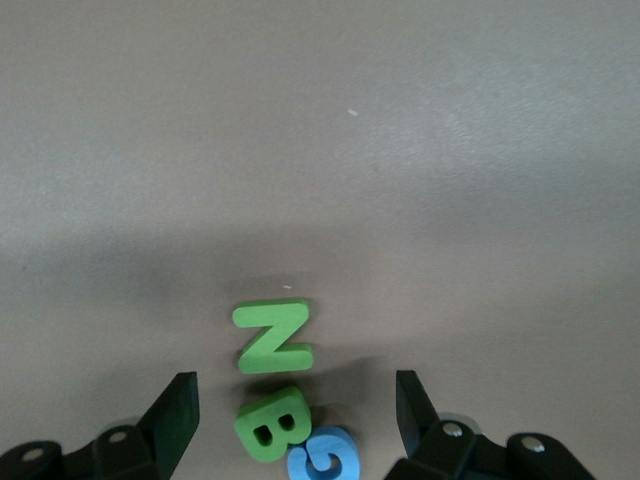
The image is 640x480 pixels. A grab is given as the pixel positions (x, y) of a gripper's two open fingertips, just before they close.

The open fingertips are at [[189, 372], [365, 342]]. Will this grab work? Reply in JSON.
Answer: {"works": true}

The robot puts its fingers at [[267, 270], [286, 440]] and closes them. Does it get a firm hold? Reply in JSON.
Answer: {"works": false, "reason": "blocked"}

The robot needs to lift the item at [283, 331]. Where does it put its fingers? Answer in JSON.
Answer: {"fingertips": [[195, 292], [354, 372]]}

